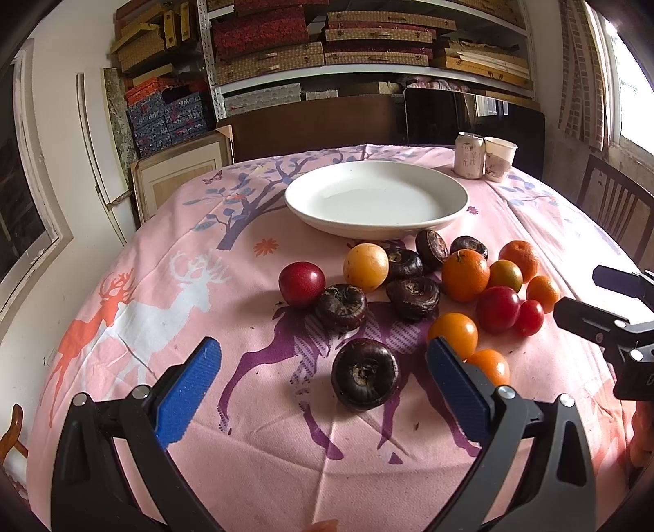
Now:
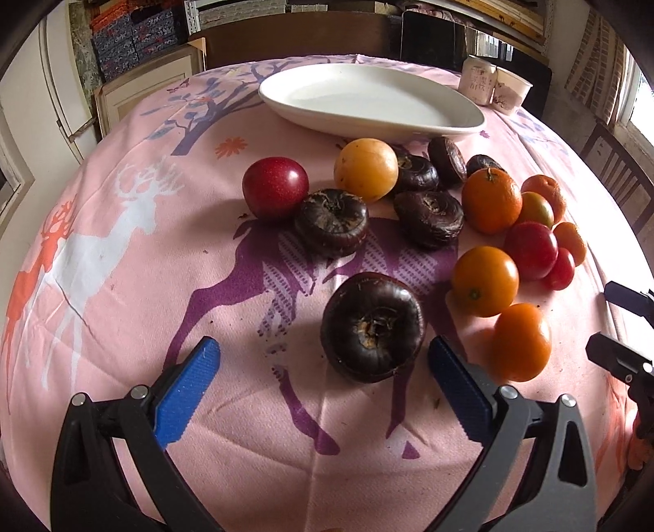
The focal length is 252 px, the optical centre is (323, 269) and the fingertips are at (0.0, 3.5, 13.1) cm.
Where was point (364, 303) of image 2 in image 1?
[356, 357]
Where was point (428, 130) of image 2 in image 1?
[415, 227]
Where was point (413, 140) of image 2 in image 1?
[406, 235]
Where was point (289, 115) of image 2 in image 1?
[310, 222]
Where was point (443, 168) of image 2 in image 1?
[427, 256]
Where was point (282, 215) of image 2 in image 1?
[307, 304]
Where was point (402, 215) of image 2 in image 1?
[392, 298]
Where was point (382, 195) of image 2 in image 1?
[377, 286]
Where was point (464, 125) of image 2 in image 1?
[448, 212]
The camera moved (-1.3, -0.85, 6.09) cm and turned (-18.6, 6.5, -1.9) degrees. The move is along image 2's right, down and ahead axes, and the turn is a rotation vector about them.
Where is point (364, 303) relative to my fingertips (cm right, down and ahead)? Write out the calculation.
In image 1: (356, 357)
Lens distortion: small
With the camera's turn undone = (356, 357) rotated by (18.6, -6.5, 1.9) degrees = (325, 272)
Disparity in x = 325 − 364 = -39 px
Pixels from centre = 325 − 323 = 2 px
Depth = (focal length × move right − pixels from centre × move ahead) / disparity = (252 × (-1.3) − 2 × 6.09) / (-39) = (-327.6 − 12.18) / (-39) = -339.78 / (-39) = 8.7 cm
Right of the camera = (x − centre x) × depth / focal length = (364 − 323) × 8.7 / 252 = 1.4 cm
Down from the camera = (y − centre y) × depth / focal length = (303 − 269) × 8.7 / 252 = 1.2 cm
From the fingertips = (right, down, depth) − fingertips = (1.4, 1.2, 8.7) − (0.0, 3.5, 13.1) = (1.4, -2.3, -4.4) cm
Would closing now pinch that exact spot? no
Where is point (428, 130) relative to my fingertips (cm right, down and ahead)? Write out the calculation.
In image 1: (415, 227)
Lens distortion: too large to triangulate
Depth by eye ≈ 15.4 cm
Right of the camera ≈ 7.8 cm
Down from the camera ≈ -10.3 cm
From the fingertips = (right, down, depth) − fingertips = (7.8, -10.3, 15.4) − (0.0, 3.5, 13.1) = (7.8, -13.8, 2.3) cm
Would closing now pinch that exact spot? no
